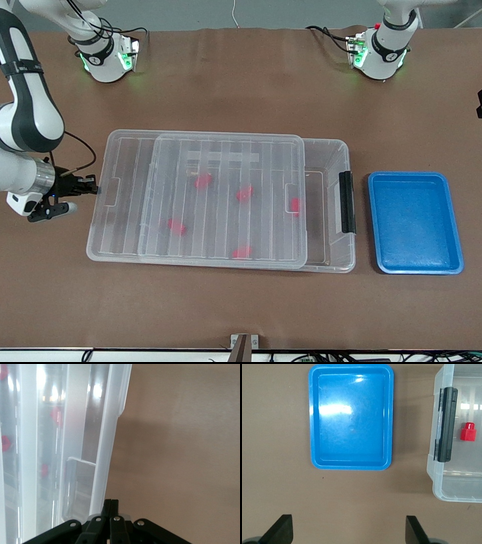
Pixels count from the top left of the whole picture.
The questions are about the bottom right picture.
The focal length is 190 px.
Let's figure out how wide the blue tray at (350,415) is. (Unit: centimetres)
26.4 centimetres
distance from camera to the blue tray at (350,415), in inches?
24.9 inches
